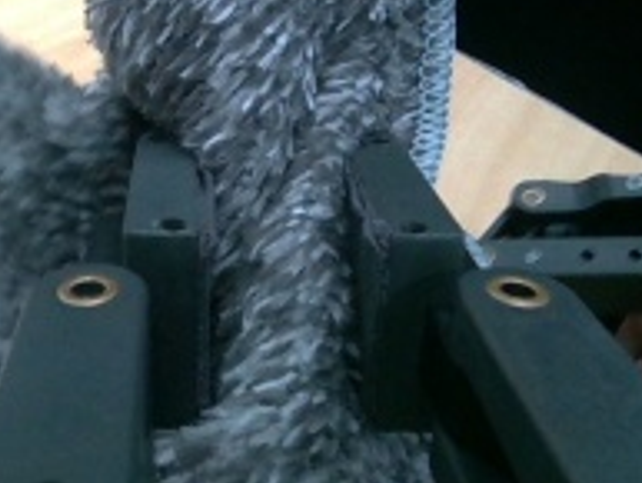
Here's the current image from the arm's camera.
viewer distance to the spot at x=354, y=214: 9.3 cm
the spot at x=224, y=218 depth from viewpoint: 9.7 cm
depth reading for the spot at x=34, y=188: 10.0 cm
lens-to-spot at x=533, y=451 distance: 6.2 cm
